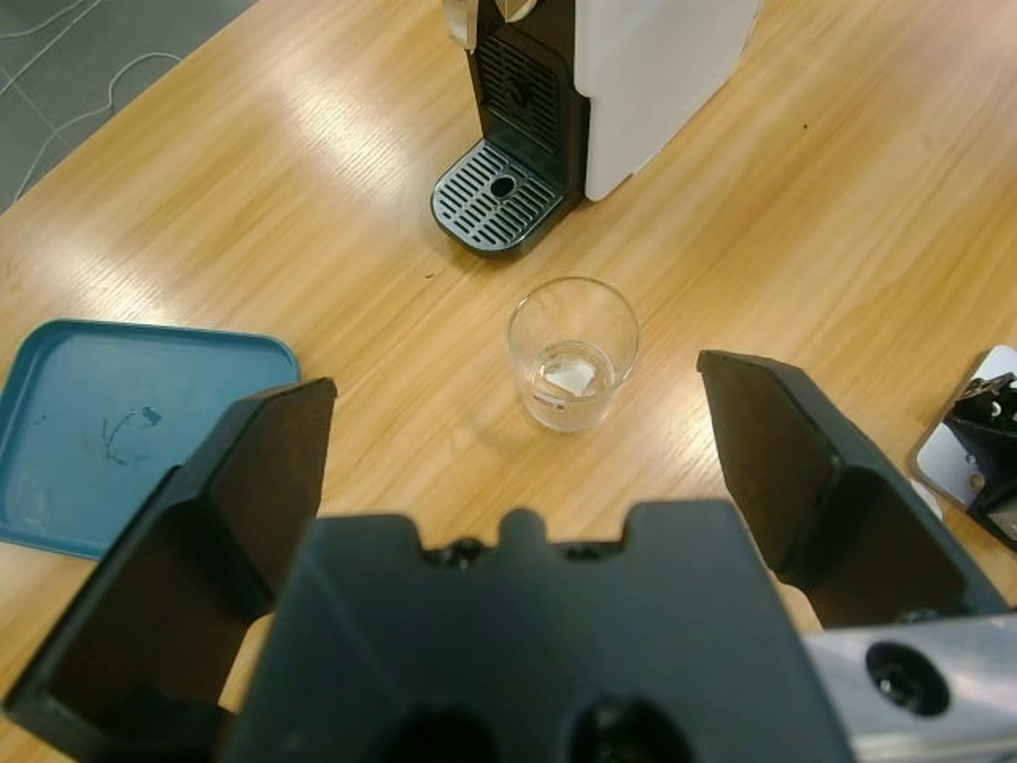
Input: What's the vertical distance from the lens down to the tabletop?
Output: Roughly 315 mm
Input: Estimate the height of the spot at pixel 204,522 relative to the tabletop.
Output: Roughly 244 mm
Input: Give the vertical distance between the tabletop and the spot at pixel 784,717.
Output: Roughly 269 mm
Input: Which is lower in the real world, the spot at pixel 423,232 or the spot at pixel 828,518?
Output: The spot at pixel 423,232
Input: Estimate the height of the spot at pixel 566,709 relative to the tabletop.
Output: Roughly 270 mm
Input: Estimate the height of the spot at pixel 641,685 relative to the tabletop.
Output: Roughly 268 mm
